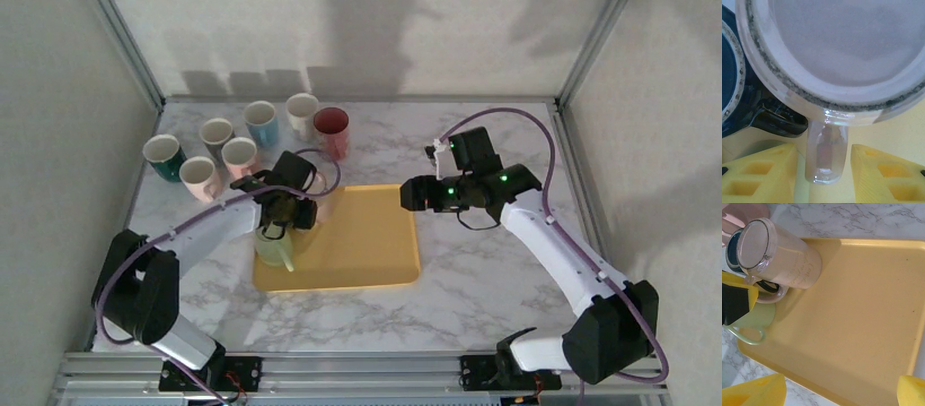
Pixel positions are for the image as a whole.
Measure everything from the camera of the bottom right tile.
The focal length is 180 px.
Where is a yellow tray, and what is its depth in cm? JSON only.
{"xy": [877, 317], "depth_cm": 27.8}
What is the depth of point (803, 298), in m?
0.351
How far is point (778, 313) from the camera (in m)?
0.379
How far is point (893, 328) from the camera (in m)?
0.266
